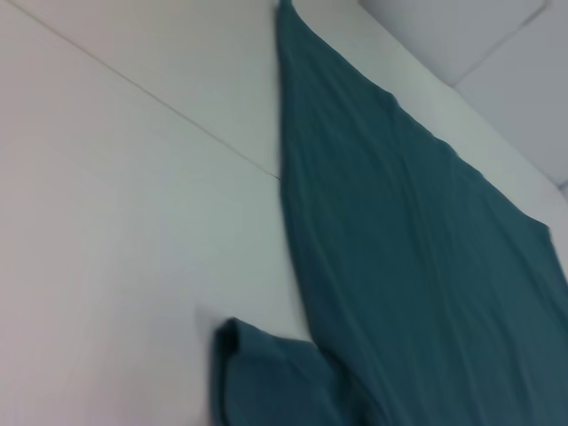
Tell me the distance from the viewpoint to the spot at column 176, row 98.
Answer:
approximately 35.0 cm
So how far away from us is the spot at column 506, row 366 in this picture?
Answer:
approximately 45.3 cm
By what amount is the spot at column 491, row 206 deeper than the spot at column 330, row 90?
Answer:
approximately 15.6 cm
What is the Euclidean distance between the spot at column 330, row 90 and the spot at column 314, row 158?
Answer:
approximately 14.0 cm
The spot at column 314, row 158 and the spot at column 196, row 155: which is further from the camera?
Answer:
the spot at column 314, row 158
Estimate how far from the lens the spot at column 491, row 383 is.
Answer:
approximately 41.6 cm
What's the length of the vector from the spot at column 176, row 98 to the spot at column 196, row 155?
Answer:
approximately 4.8 cm
